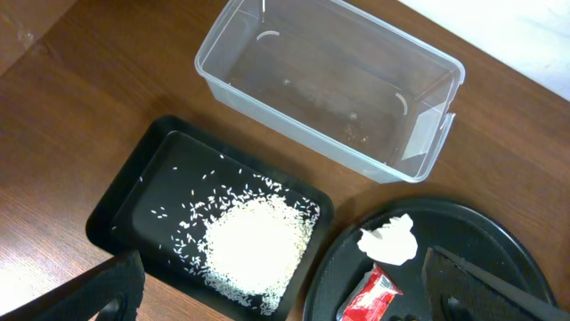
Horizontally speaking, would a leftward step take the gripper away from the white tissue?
yes
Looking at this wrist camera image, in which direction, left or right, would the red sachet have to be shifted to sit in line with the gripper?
left
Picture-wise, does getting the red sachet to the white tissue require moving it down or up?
up
